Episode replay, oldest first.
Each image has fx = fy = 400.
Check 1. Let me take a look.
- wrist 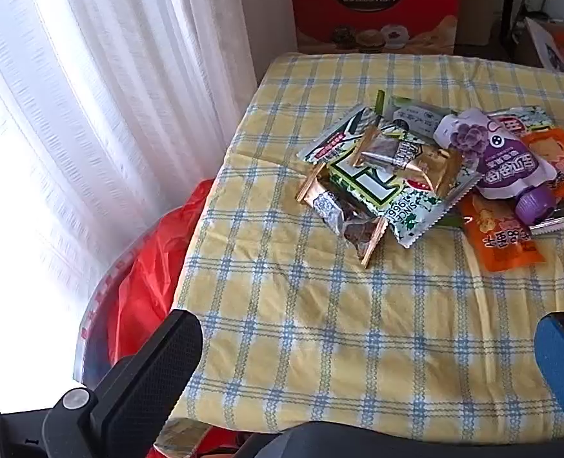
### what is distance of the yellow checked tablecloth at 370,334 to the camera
9.8 inches.

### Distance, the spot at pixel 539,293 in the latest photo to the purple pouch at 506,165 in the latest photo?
4.0 inches.

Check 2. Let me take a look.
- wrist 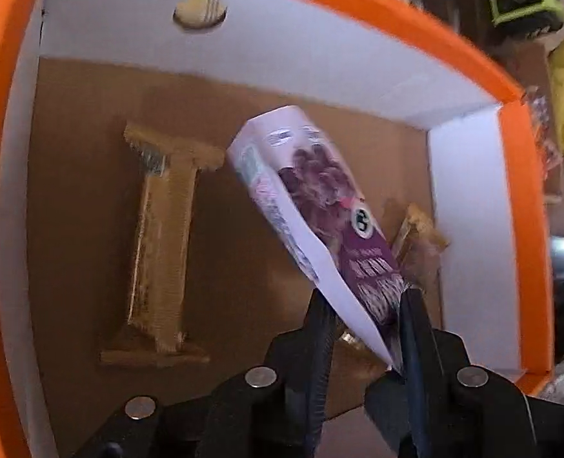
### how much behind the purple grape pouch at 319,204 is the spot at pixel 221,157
1.0 inches.

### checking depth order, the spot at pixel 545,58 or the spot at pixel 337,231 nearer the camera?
The spot at pixel 337,231.

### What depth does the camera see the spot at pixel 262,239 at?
6.9 inches.

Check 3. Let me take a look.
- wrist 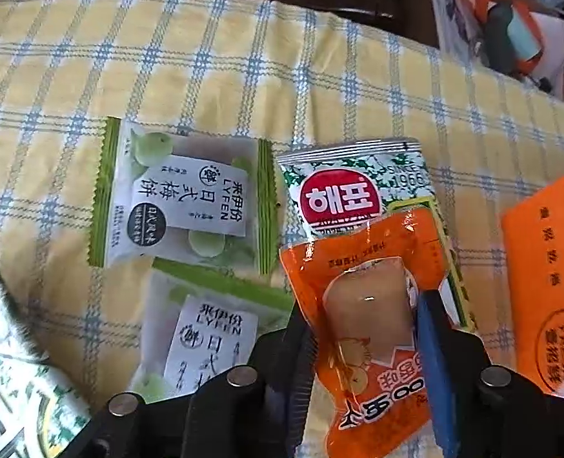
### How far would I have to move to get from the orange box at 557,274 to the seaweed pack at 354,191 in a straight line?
4.3 inches.

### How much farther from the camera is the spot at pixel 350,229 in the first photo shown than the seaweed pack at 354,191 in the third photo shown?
3.9 inches.

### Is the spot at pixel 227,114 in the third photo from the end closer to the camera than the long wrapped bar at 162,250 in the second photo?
No.

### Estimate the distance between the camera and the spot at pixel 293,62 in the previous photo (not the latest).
6.3 inches.

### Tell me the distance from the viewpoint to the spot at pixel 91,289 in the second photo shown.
5.3 inches.

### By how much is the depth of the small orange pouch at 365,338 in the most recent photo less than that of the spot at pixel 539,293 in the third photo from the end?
5.0 inches.

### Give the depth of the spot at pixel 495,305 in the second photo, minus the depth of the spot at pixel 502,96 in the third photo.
-1.3 inches.

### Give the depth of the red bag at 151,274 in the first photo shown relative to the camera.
17.5 inches.

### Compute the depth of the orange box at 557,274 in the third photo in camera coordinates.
6.2 inches.

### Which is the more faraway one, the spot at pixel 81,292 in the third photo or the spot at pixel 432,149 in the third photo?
The spot at pixel 432,149 in the third photo.

